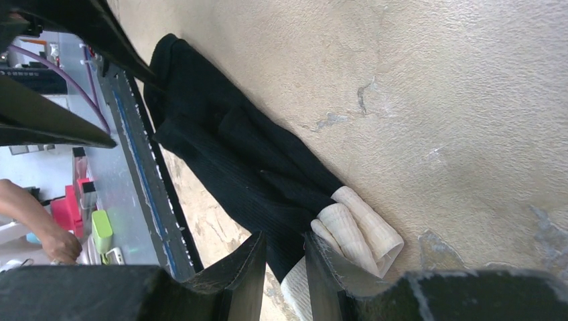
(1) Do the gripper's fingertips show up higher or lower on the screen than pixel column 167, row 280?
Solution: higher
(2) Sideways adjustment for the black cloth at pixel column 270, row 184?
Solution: 0.8 centimetres left
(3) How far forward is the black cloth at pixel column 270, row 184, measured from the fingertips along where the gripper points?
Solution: 3.1 centimetres
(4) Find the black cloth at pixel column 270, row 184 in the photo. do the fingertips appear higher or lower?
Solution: lower
